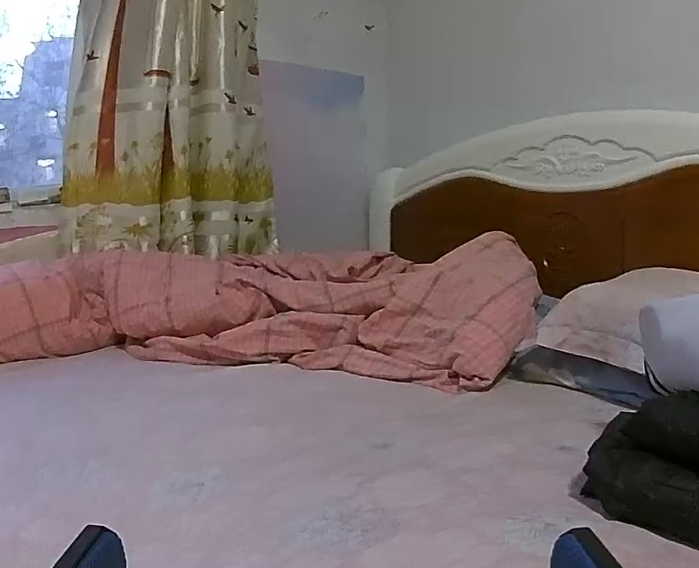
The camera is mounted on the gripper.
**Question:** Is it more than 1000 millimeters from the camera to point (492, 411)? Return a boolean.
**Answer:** False

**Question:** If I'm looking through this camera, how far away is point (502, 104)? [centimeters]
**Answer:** Close to 138.9 centimeters.

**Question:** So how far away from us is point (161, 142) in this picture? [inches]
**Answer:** Roughly 45.8 inches from the viewpoint.

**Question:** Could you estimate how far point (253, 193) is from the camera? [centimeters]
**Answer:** That's 140.8 centimeters.

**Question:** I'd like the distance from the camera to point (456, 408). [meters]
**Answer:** Point (456, 408) sits about 0.588 meters away.

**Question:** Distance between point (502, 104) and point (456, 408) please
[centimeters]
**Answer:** Approximately 110.4 centimeters.

